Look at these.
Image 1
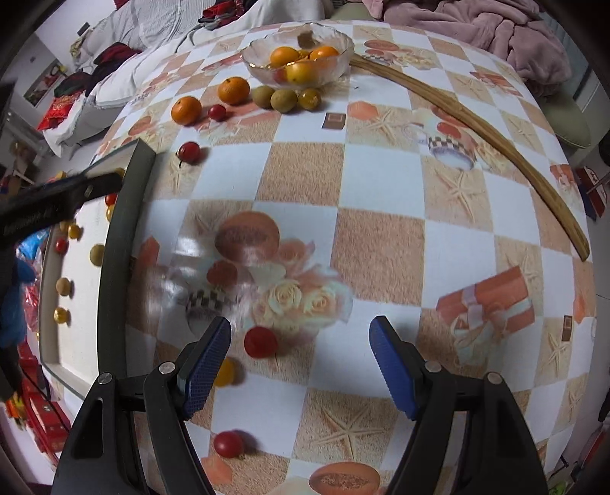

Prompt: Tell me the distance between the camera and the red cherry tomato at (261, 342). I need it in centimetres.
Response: 13.8 cm

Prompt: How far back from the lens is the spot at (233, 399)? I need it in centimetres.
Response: 14.5 cm

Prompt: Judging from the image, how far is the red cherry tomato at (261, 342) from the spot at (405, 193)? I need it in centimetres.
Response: 14.8 cm

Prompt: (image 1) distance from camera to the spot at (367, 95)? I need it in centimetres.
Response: 19.5 cm

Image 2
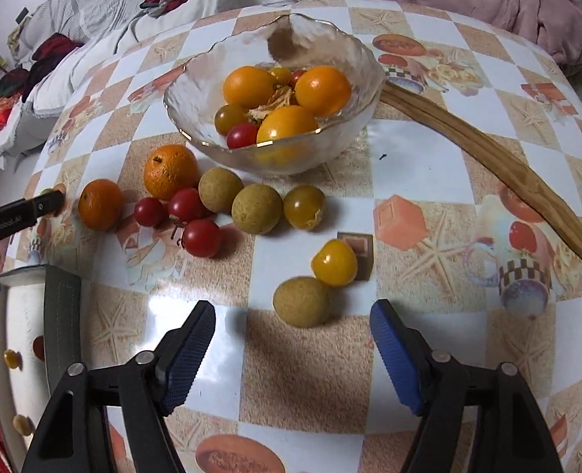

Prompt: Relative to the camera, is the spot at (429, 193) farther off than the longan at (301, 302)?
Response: yes

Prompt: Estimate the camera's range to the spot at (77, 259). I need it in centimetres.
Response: 16.5 cm

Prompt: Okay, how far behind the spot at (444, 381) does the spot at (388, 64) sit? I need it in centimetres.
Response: 11.9 cm

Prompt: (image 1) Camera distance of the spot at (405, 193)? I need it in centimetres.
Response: 16.2 cm

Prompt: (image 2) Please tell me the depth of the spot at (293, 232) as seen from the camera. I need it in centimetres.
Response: 14.2 cm

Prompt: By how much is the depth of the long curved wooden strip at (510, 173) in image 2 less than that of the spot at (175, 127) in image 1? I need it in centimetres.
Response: 11.3 cm

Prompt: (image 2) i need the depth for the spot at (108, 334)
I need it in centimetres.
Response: 13.9 cm

